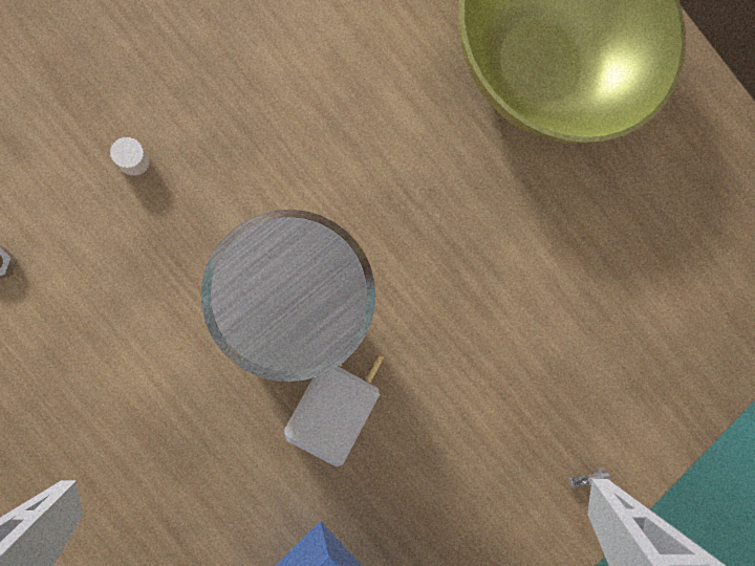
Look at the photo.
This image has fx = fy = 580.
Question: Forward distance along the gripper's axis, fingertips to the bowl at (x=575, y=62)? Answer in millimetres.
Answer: around 306 mm

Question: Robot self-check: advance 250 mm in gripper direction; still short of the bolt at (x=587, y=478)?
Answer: no

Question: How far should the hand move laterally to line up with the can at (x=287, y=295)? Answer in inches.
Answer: 1.0 in to the left

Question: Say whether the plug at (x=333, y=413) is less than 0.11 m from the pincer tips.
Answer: no

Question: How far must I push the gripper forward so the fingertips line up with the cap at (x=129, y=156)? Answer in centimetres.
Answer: around 22.0 cm

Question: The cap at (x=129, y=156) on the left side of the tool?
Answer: yes

